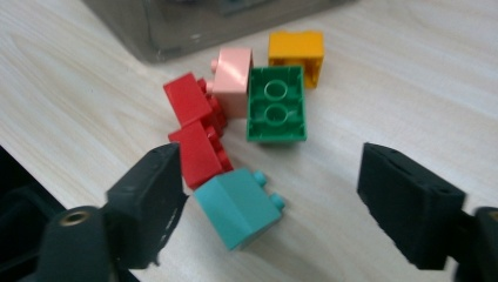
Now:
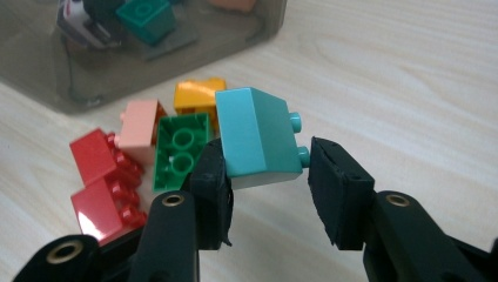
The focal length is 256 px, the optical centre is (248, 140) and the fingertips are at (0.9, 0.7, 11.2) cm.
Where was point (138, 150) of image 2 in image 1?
[231, 97]
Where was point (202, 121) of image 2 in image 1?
[296, 74]
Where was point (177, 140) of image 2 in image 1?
[270, 91]
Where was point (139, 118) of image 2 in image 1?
[233, 64]
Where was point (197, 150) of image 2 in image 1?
[290, 103]
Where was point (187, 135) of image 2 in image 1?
[280, 87]
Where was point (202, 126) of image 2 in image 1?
[296, 79]
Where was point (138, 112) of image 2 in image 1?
[231, 59]
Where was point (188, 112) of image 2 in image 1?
[281, 63]
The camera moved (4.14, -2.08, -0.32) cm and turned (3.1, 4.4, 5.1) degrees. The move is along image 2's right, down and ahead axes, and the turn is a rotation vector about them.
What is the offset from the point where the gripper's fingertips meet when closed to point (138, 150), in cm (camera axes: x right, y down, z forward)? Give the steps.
Same point in image 1: (231, 97)
Lens distortion: small
With the camera's turn undone = (231, 97) rotated by (-3.1, -4.4, -5.1) degrees = (208, 113)
Parallax in x = 208 - 138 = 70 px
Pixels from centre = 208 - 248 = -40 px
Depth = (focal length * move right - pixels from centre * move ahead) / parallax = (256 * 4.14 - (-40) * (-0.32)) / 70 = (1059.84 - 12.8) / 70 = 1047.04 / 70 = 15.0 cm
Right of the camera = (x - centre x) * depth / focal length = (138 - 248) * 15.0 / 256 = -6.4 cm
Down from the camera = (y - centre y) * depth / focal length = (150 - 140) * 15.0 / 256 = 0.6 cm
From the fingertips = (right, down, depth) - fingertips = (-6.4, 0.6, 15.0) - (0.9, 0.7, 11.2) = (-7.3, -0.1, 3.8) cm
If I closed now, would that point be between the fingertips? no
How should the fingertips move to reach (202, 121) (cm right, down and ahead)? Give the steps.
Same point in image 1: (296, 74)
Lens distortion: small
With the camera's turn undone = (296, 74) rotated by (-3.1, -4.4, -5.1) degrees = (270, 86)
Parallax in x = 270 - 202 = 68 px
Pixels from centre = 270 - 248 = 22 px
Depth = (focal length * move right - pixels from centre * move ahead) / parallax = (256 * 4.14 - 22 * (-0.32)) / 68 = (1059.84 - (-7.04)) / 68 = 1066.88 / 68 = 15.7 cm
Right of the camera = (x - centre x) * depth / focal length = (202 - 248) * 15.7 / 256 = -2.8 cm
Down from the camera = (y - centre y) * depth / focal length = (121 - 140) * 15.7 / 256 = -1.2 cm
From the fingertips = (right, down, depth) - fingertips = (-2.8, -1.2, 15.7) - (0.9, 0.7, 11.2) = (-3.7, -1.9, 4.5) cm
If I closed now, would that point be between the fingertips? no
